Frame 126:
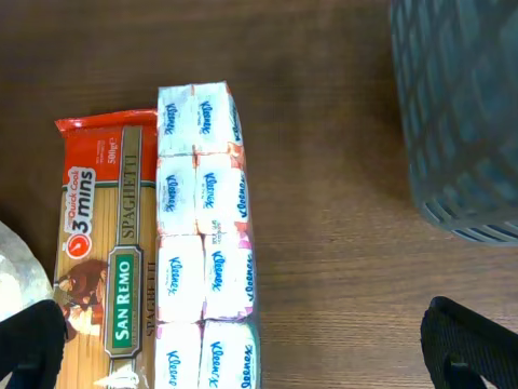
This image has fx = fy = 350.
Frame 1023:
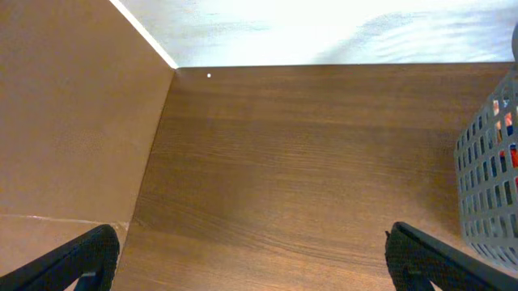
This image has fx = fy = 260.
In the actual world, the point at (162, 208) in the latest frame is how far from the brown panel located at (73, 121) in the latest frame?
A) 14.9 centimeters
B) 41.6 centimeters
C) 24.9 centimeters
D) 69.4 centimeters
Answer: C
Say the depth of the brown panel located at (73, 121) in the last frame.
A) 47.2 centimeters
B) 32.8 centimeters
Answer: A
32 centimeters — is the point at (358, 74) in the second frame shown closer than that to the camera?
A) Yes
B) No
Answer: B
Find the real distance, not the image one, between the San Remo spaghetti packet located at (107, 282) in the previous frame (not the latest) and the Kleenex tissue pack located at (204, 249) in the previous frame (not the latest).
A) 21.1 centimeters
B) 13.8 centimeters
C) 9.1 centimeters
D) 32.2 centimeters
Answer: C
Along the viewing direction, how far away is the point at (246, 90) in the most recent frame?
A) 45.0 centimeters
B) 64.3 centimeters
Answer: B
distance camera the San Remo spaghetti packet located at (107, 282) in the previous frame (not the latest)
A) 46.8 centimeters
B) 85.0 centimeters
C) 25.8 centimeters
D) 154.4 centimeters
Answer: C
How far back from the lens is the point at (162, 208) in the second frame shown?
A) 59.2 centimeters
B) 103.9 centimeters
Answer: A
